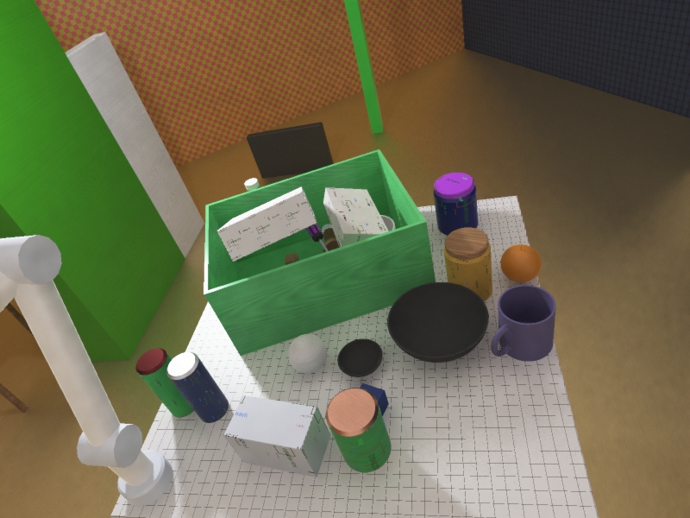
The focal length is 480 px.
1. Estimate the camera's range to the bowl at [360, 357].
around 0.848m
2. Does pixel [42, 133] appear closer to the camera than the can at [160, 382] in this picture? Write 1 for yes and 0 for no.
0
3. How far off is the box at [266, 224] from whoever took this picture?
around 0.828m
4. Pixel [398, 324] — depth?
around 0.853m
5. From where this photo was taken, how far away is pixel [471, 219]?
around 1.011m
